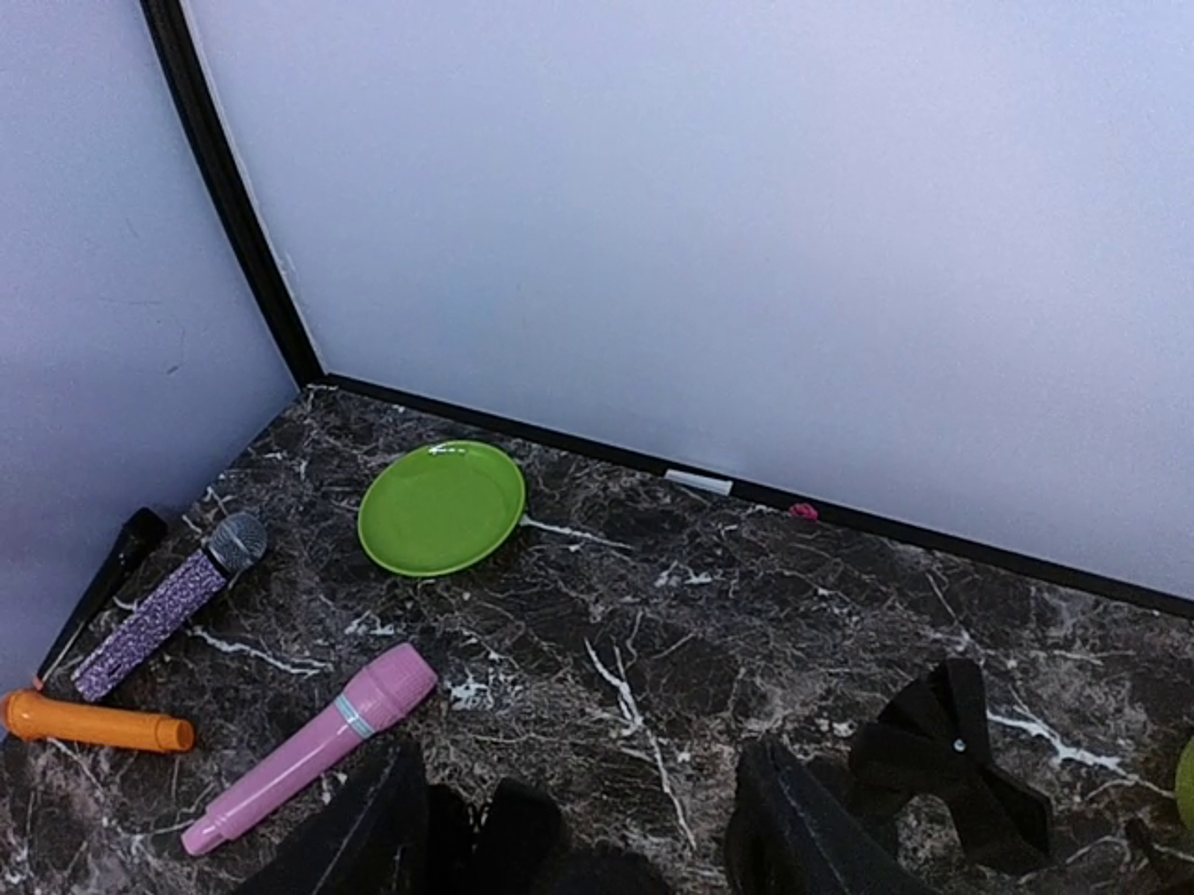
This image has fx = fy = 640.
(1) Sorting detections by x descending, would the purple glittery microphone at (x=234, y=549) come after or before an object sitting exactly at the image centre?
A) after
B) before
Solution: A
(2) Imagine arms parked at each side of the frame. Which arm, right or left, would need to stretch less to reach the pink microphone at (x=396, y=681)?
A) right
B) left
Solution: B
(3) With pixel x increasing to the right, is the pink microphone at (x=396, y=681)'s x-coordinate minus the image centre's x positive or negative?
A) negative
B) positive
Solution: A
